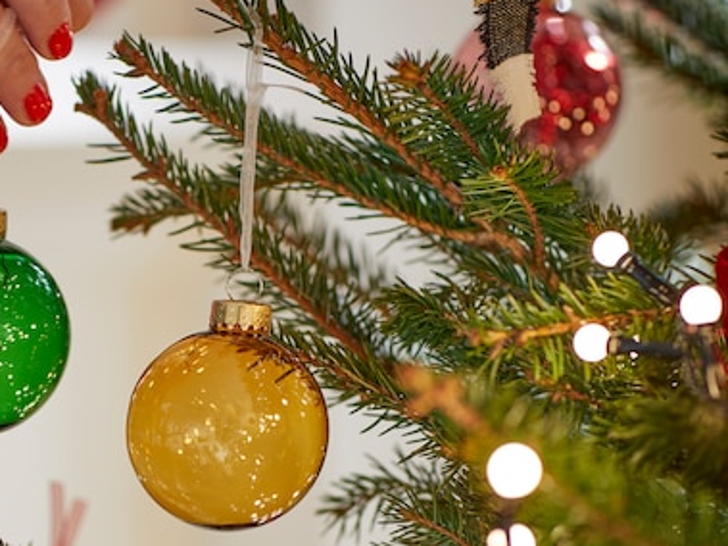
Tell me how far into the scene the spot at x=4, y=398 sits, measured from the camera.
~0.747 m
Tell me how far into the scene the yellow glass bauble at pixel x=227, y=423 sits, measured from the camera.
~0.711 m
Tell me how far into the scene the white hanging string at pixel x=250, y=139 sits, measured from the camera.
~0.723 m
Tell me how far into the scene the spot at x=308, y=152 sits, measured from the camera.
~0.744 m
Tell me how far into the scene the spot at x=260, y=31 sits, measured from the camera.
~0.701 m
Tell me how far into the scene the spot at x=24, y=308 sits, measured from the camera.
~0.748 m
